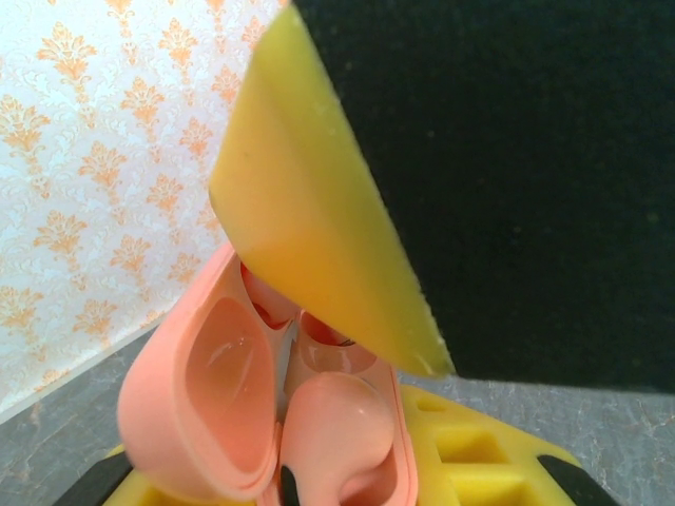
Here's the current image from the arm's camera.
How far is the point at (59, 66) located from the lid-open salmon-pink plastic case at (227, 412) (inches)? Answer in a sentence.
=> From the point at (59, 66) to the lid-open salmon-pink plastic case at (227, 412) it is 20.5 in.
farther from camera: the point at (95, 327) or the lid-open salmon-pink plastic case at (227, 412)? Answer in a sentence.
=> In this photo, of the point at (95, 327) and the lid-open salmon-pink plastic case at (227, 412), the more distant one is the point at (95, 327).
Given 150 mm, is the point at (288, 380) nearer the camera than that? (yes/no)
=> yes
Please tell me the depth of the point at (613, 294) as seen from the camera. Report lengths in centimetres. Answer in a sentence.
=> The camera is separated from the point at (613, 294) by 3.3 cm.
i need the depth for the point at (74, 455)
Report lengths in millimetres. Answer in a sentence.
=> The z-distance from the camera to the point at (74, 455) is 407 mm.
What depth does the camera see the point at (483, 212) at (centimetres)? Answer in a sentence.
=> The depth of the point at (483, 212) is 3.3 cm.
